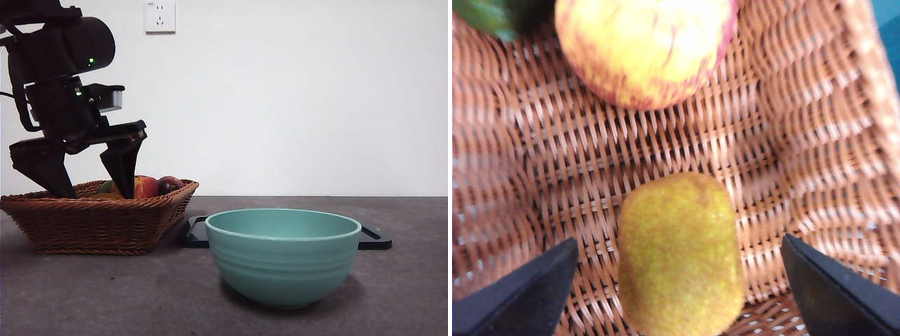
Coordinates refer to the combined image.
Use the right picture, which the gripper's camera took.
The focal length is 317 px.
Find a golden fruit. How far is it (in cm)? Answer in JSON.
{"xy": [680, 255], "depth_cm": 11.7}
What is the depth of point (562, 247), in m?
0.11
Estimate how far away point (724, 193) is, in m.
0.13
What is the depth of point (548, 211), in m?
0.16
